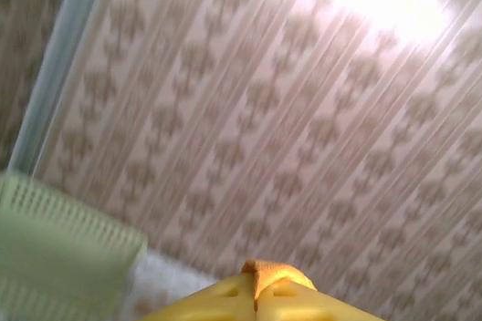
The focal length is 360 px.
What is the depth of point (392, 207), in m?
0.780
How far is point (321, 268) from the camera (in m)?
0.845
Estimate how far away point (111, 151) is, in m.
0.735
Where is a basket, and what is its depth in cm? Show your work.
Position in the image: (43, 257)
Edges: (11, 314), (66, 196)
Size in the image = √((66 − 11)² + (314 − 196)²) = 130 px
Real size ≈ 22.0 cm
Depth = focal length × real size ÷ size in the image = 360 × 22.0 ÷ 130 = 60.9 cm
